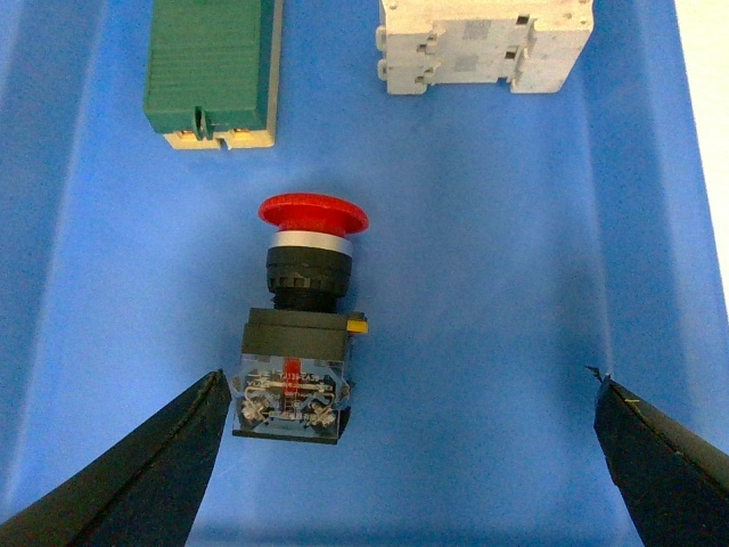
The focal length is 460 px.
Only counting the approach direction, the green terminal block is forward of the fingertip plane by 11cm.
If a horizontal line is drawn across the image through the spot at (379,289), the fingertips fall below it.
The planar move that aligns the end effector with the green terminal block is 6cm left and 5cm up.
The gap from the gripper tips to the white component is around 13cm.
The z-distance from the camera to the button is 14cm.
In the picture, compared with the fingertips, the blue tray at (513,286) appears higher.
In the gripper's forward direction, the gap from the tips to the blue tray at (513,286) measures 7cm.
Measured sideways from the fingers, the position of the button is 3cm left.
